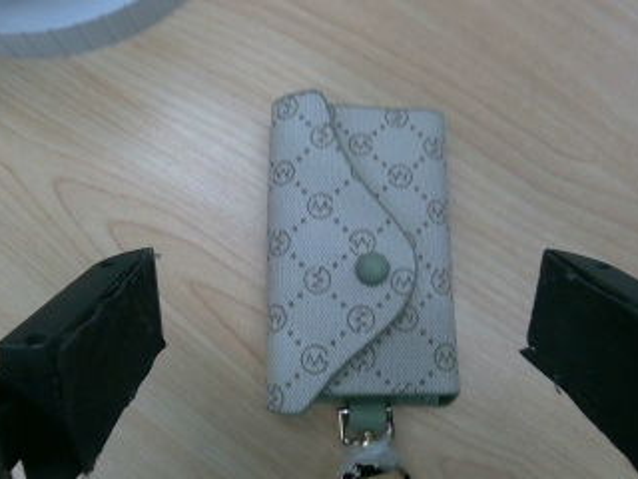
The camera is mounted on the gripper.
**Question:** I want to know how far the grey-green patterned key case located at (359,248) is from the camera. Give it in centimeters. Round it.
**Answer:** It's roughly 14 centimeters from the lens.

**Question:** Which object has the greater depth, the spot at pixel (571,180) or the spot at pixel (110,382)?
**Answer:** I think the spot at pixel (571,180).

**Question:** What's the camera's distance to the spot at pixel (443,324)? Give it in centimeters. Round it.
**Answer:** 14 centimeters or so.

